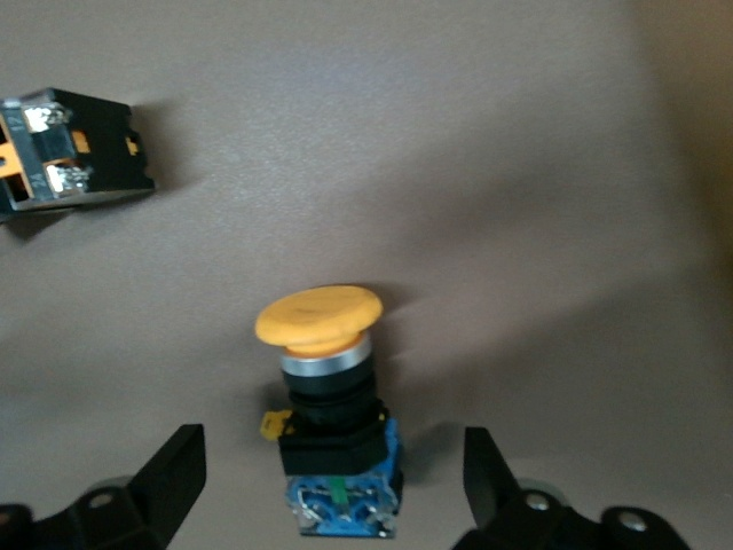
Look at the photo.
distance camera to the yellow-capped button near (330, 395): 131 mm.
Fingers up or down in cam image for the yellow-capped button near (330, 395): Up.
